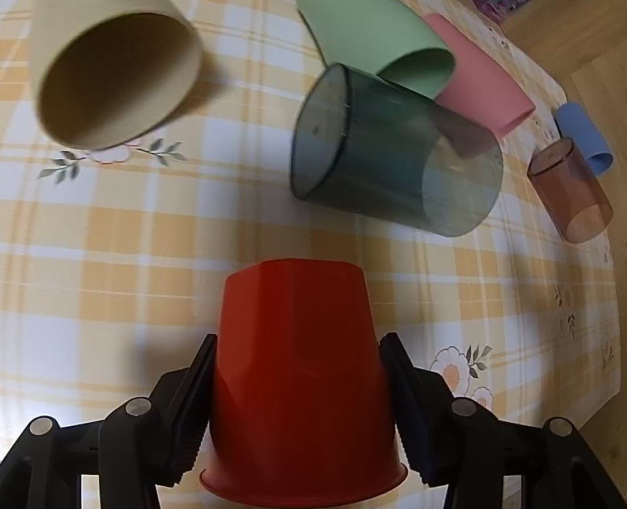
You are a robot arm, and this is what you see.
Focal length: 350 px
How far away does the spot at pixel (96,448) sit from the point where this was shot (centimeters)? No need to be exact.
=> 6 centimetres
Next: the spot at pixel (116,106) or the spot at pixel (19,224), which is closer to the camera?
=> The spot at pixel (19,224)
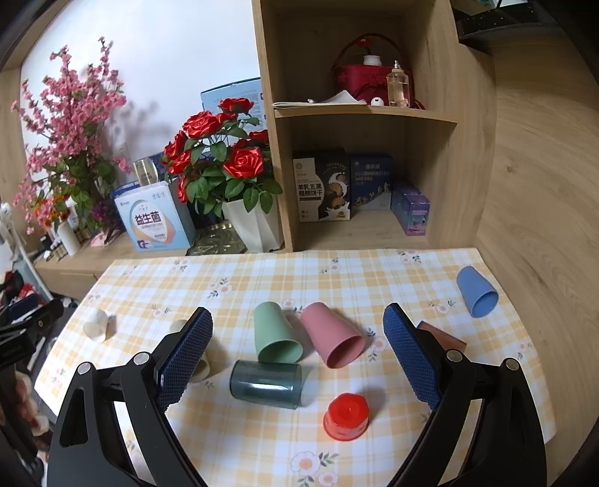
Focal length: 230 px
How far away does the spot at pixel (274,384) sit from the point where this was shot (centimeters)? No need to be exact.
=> 26 centimetres
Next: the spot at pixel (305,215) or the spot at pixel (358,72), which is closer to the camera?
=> The spot at pixel (358,72)
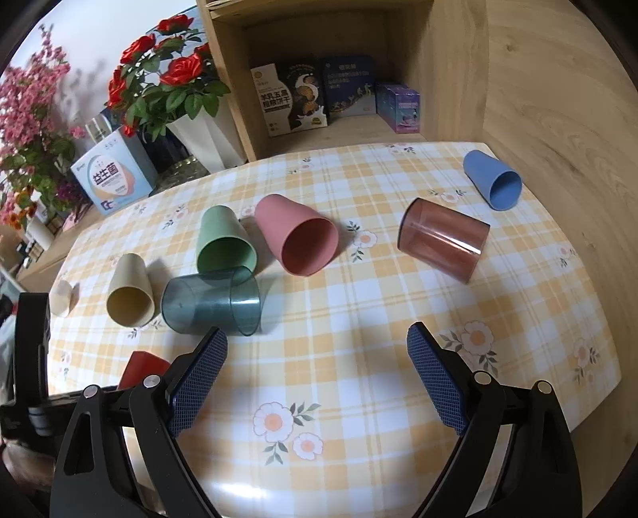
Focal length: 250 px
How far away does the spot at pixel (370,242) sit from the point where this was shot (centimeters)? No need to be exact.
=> 30 centimetres
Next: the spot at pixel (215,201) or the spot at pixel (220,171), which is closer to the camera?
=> The spot at pixel (215,201)
